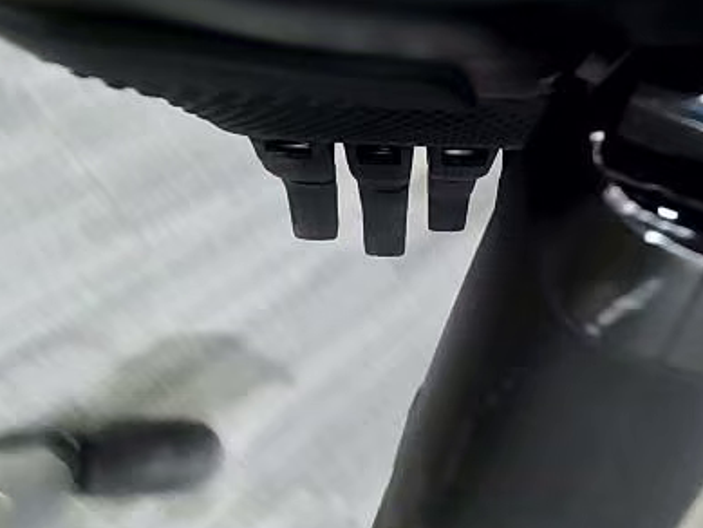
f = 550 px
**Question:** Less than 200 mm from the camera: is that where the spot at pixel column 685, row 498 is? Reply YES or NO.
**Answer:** YES.

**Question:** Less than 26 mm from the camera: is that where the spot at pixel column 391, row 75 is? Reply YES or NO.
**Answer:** NO.

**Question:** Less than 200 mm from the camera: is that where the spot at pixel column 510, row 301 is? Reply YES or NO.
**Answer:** YES.

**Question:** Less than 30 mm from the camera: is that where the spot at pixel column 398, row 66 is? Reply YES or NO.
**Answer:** NO.

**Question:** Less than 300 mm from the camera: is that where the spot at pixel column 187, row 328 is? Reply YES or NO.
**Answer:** NO.

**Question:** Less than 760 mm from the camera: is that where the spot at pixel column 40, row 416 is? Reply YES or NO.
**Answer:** YES.

